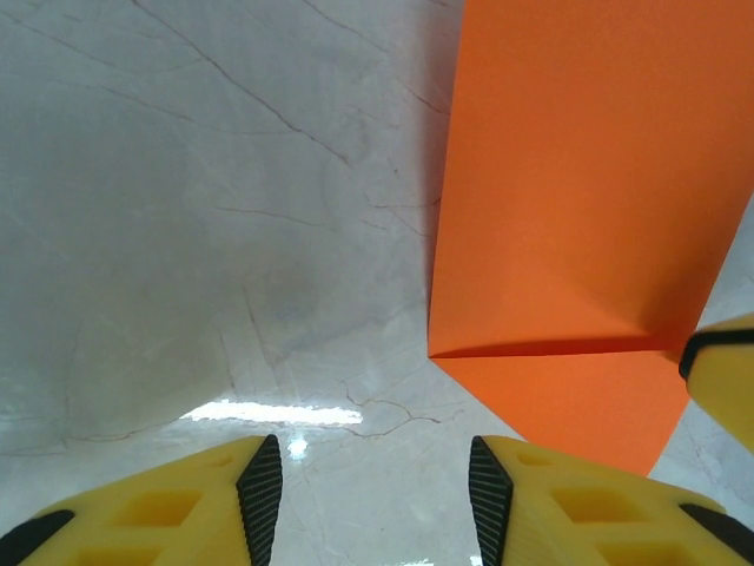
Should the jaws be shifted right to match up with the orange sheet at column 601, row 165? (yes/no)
Yes
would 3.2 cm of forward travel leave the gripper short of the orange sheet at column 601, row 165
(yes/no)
Yes
